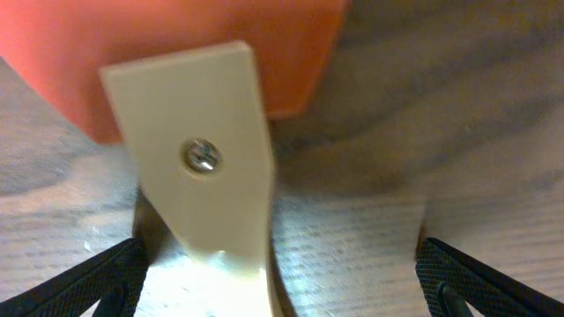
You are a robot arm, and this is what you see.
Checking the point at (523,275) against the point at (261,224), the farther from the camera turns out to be the point at (523,275).
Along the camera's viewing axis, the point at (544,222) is 9 cm out.
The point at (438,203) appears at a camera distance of 9 cm.
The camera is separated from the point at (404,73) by 8 cm.
